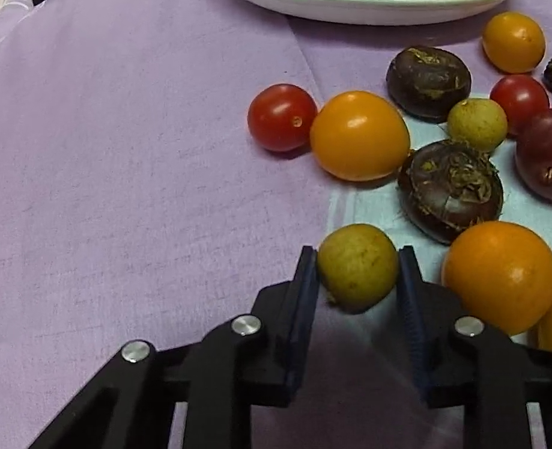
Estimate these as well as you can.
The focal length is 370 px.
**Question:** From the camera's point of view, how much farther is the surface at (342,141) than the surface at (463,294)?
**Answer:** Approx. 3.1 cm

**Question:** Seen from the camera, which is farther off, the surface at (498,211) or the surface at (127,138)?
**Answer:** The surface at (127,138)

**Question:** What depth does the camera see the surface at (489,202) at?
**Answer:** Approx. 11.5 cm

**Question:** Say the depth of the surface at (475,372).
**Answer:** Approx. 6.3 cm

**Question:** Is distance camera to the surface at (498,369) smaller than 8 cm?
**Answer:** Yes

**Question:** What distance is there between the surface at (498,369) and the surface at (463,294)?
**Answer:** Approx. 3.8 cm

